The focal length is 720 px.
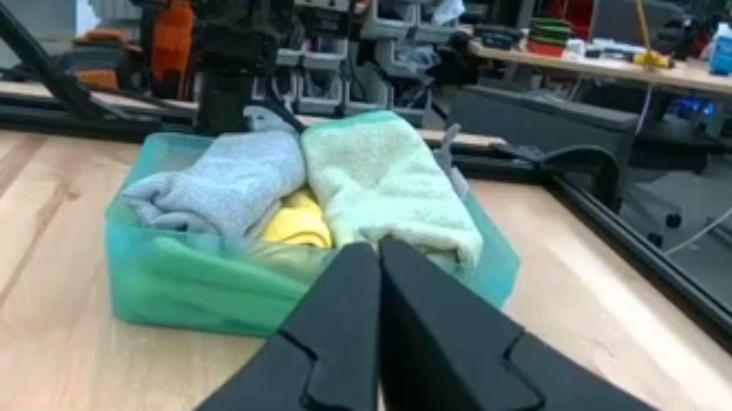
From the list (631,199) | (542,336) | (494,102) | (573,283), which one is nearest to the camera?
(542,336)

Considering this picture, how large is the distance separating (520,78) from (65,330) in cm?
246.0

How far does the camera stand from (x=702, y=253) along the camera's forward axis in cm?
323.8

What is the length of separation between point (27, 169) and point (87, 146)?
0.286 ft

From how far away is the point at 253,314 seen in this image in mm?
431

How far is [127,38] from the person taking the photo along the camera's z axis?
8.121 feet

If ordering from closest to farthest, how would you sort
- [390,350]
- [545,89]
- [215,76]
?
[390,350], [215,76], [545,89]

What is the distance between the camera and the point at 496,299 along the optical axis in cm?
44.6

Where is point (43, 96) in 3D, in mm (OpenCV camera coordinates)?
(-357, -120, 755)

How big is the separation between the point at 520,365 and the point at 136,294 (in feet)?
1.26

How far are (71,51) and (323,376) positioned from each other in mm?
2534

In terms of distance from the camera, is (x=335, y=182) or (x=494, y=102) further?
(x=494, y=102)

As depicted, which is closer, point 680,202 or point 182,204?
point 182,204

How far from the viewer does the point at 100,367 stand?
0.39 meters

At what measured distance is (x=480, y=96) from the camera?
229.7 centimetres

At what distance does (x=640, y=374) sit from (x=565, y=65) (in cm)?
213.9

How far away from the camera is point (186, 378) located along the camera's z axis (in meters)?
0.39

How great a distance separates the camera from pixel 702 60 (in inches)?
120.24

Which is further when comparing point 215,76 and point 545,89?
point 545,89

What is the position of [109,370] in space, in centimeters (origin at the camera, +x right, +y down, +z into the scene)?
(-14.0, 8.9, 38.6)

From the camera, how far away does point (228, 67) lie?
70.1 cm

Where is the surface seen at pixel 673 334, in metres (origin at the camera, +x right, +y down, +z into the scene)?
(0.220, 0.092, 0.547)

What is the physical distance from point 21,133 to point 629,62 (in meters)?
2.43
